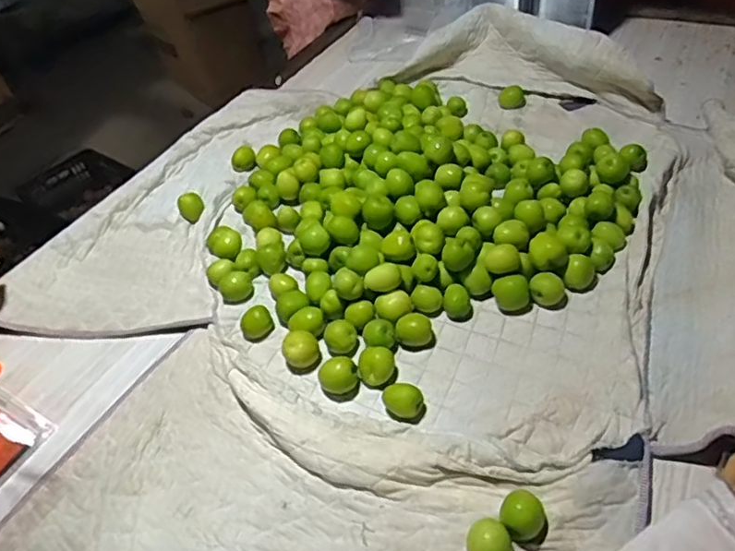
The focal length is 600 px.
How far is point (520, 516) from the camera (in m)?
0.671
